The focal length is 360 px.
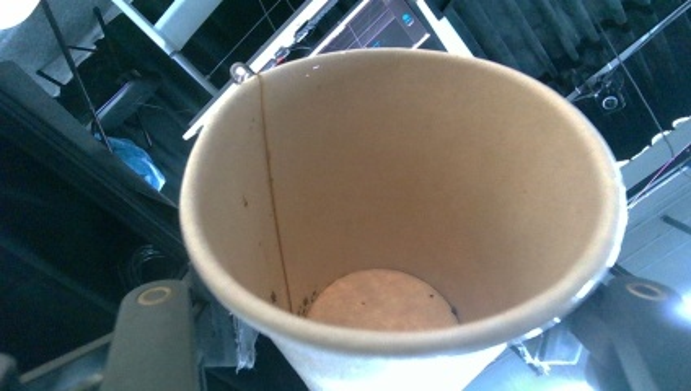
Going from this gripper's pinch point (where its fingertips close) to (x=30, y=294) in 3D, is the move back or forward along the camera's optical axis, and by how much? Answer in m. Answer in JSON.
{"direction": "forward", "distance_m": 0.832}

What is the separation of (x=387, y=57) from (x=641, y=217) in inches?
123.09

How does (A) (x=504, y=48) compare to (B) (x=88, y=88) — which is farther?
(A) (x=504, y=48)

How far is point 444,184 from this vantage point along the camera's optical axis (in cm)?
12.0

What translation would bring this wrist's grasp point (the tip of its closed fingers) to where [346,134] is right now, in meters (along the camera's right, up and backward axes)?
(-0.008, 0.026, -0.001)

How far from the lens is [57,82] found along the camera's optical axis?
1.696 meters

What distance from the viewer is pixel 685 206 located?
2.423 metres

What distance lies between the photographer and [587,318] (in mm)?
71

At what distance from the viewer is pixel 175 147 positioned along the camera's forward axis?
202.7cm

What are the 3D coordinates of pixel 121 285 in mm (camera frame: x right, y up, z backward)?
(-705, -287, -1110)

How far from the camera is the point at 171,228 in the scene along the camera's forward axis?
1.234 metres

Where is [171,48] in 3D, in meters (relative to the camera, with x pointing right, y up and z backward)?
(-0.836, 0.712, -1.702)

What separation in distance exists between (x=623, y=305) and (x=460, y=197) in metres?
0.057

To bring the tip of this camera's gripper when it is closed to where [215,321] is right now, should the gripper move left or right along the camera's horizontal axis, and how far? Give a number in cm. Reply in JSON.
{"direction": "left", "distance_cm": 3.6}

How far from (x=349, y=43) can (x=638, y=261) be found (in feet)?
8.453

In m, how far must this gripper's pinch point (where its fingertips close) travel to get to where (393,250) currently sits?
0.052

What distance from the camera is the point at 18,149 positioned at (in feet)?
3.599

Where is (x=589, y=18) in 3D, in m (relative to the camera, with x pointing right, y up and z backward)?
(1.212, 0.876, -1.744)

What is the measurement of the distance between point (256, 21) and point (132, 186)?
3.654 feet

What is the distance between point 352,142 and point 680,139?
2.557 meters

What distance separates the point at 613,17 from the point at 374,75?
7.457 feet

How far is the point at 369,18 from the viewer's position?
67.93 inches

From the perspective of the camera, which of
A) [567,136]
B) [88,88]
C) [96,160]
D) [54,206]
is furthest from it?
[88,88]

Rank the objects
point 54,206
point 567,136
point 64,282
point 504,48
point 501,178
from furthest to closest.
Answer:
point 504,48 → point 54,206 → point 64,282 → point 501,178 → point 567,136

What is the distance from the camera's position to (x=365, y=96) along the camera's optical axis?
102mm

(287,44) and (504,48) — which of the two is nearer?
(287,44)

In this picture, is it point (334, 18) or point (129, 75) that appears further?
point (334, 18)
